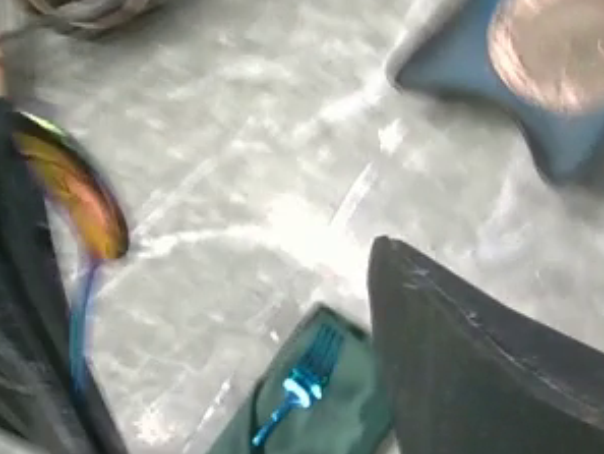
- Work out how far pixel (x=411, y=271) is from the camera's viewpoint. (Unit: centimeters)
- 12.6 centimeters.
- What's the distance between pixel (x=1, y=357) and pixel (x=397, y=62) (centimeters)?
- 41.5 centimeters.
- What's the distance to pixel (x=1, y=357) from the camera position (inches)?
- 9.9 inches.
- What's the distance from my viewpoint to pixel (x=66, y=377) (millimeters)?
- 255 millimeters.
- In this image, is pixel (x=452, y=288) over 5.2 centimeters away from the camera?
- Yes.
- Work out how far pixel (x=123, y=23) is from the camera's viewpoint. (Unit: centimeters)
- 67.9 centimeters.
